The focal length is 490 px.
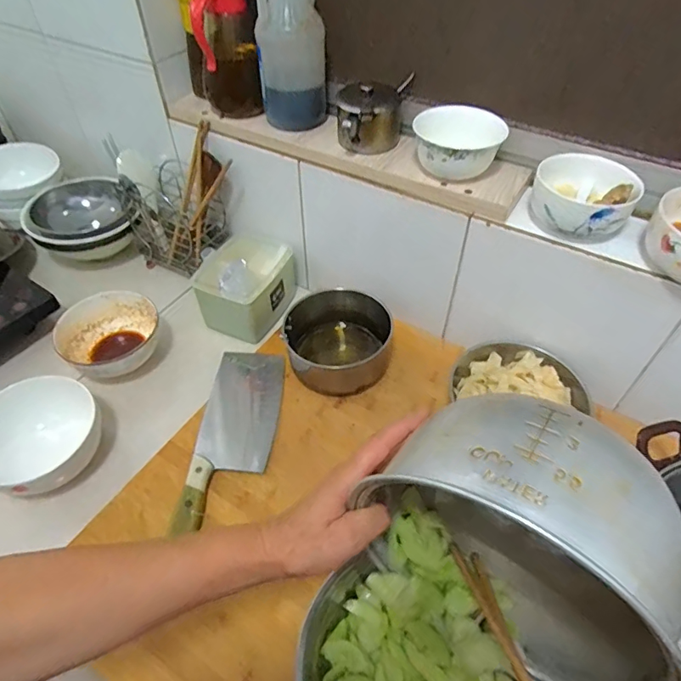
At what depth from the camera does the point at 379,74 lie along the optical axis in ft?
2.136

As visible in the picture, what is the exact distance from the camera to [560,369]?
25.03 inches

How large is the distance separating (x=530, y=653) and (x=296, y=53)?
69.8 cm

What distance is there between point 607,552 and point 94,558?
0.300 meters

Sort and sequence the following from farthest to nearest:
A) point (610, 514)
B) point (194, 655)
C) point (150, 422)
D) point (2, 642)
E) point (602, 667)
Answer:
point (150, 422)
point (194, 655)
point (602, 667)
point (2, 642)
point (610, 514)

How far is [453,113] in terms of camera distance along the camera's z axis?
587 millimetres

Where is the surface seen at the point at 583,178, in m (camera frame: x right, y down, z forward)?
(0.283, -0.188, 0.566)

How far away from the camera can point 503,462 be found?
0.269 m

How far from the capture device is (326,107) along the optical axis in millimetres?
698

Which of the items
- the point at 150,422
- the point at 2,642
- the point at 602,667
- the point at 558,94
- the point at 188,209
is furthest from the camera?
the point at 188,209

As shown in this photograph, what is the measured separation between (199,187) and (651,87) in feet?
2.038

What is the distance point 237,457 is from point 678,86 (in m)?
0.629

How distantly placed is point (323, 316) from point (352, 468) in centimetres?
37.7

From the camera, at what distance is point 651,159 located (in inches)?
21.66

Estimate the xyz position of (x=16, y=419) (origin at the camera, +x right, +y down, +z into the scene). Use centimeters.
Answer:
(-41.2, 10.1, 61.9)

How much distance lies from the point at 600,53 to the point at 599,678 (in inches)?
22.98

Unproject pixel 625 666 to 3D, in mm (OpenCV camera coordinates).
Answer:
(177, 203, 303)

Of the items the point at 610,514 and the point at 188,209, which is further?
the point at 188,209

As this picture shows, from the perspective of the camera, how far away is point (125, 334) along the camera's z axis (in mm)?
757

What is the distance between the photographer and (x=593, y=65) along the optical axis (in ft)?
1.770

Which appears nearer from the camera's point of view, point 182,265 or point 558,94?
point 558,94

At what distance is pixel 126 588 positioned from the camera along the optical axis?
30.9 cm

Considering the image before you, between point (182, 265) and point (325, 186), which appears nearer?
point (325, 186)
